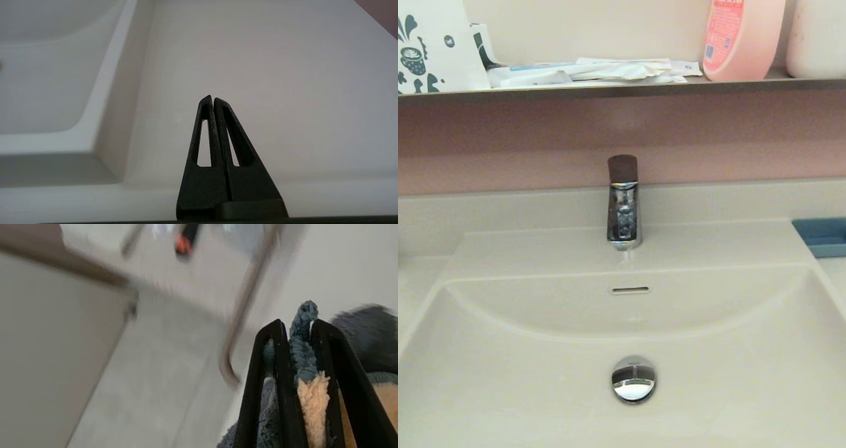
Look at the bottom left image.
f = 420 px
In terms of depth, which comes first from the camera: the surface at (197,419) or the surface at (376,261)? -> surface at (376,261)
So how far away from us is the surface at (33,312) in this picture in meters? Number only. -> 1.32
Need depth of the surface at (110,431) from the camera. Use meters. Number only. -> 1.56
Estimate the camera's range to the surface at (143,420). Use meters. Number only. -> 1.48
